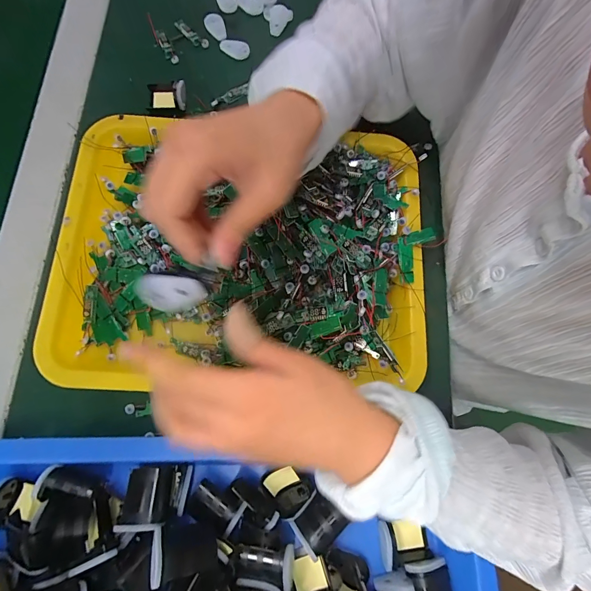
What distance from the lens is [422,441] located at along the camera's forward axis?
182mm

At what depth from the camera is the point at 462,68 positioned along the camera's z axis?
0.250m

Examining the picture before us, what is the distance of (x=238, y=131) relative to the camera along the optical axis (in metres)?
0.165

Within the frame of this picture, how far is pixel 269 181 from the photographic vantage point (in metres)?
0.177

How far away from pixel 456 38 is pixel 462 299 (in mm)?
203

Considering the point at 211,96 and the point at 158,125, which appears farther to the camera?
the point at 211,96

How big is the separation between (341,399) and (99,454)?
0.635 ft

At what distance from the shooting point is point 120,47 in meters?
0.367

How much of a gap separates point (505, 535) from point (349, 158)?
320mm

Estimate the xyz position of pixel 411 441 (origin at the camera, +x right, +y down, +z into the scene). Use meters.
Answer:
(0.065, 0.082, 0.181)

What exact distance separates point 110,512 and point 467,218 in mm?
379

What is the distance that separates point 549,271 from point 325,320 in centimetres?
16.2

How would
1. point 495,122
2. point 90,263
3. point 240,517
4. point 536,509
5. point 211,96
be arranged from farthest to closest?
point 211,96, point 90,263, point 240,517, point 495,122, point 536,509

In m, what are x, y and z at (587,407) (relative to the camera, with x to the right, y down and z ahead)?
(0.195, 0.075, 0.216)

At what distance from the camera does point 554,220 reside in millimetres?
199

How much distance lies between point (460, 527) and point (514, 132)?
10.17 inches

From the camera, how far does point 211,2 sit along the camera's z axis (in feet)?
2.028

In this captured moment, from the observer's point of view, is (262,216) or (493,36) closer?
(262,216)

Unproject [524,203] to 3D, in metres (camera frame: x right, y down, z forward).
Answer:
(0.157, -0.063, 0.223)

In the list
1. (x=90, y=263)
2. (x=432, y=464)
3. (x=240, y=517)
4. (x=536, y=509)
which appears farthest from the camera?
(x=90, y=263)

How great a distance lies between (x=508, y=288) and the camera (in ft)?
0.799

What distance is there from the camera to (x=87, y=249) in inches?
11.90
